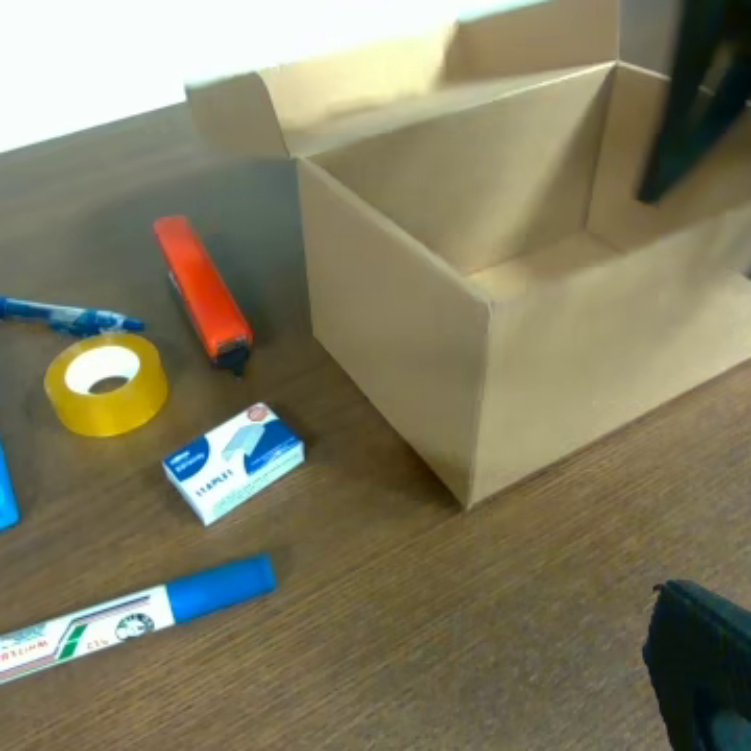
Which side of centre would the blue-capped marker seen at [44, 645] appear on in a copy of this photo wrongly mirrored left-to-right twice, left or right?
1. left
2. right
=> 1.
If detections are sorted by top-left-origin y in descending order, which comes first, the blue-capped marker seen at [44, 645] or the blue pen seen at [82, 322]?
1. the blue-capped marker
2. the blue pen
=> 1.
